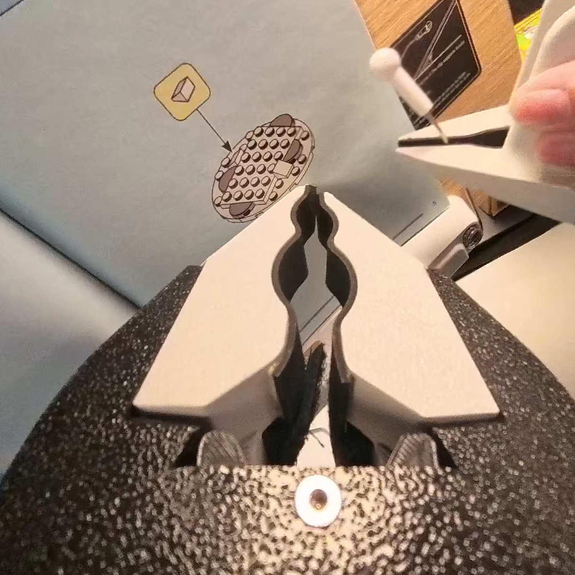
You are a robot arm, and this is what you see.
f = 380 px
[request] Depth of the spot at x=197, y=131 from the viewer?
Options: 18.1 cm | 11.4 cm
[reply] 11.4 cm
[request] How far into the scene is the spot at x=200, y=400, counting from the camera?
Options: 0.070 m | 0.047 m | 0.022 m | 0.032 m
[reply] 0.070 m
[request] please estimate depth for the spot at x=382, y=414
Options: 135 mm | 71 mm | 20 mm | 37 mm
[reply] 71 mm
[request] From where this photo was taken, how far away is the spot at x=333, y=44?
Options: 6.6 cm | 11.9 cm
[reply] 11.9 cm
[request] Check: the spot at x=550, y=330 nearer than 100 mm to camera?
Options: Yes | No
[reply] No
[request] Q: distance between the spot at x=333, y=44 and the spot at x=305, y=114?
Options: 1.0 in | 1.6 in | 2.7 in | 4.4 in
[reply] 1.0 in
